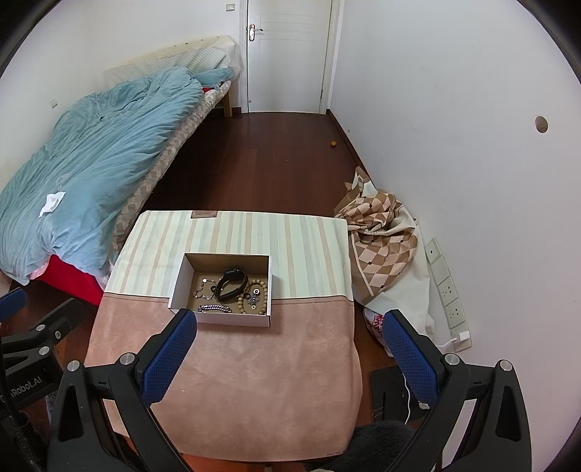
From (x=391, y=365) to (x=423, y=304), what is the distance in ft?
0.931

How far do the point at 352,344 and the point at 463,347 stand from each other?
19.30 inches

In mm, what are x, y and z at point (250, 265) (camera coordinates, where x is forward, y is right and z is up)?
(446, -78, -36)

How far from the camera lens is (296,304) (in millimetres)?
442

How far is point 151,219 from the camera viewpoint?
1.832 ft

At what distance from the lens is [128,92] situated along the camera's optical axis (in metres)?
1.145

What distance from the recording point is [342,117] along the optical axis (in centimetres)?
176.8

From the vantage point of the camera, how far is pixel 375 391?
676 millimetres

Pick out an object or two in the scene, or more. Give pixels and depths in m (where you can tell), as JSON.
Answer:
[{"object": "thin linked chain", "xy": [203, 288]}, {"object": "silver chain bracelet", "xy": [214, 309]}, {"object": "white door", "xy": [288, 54], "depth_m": 1.619}, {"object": "wooden bead bracelet", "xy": [255, 294]}, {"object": "blue duvet", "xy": [90, 153]}, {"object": "small cloth-covered table", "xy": [254, 381], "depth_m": 0.345}]

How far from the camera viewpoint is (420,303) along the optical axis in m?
0.709

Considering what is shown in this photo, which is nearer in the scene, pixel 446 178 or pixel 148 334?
pixel 148 334

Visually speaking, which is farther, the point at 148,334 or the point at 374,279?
the point at 374,279

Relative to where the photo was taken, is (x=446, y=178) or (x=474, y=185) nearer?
(x=474, y=185)

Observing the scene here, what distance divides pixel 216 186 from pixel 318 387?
129.2 centimetres

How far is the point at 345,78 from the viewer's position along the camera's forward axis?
1535 millimetres

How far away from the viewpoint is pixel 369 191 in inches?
40.50

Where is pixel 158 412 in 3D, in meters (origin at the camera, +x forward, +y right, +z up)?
(0.280, -0.245, -0.310)

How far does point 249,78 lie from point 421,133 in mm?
1915
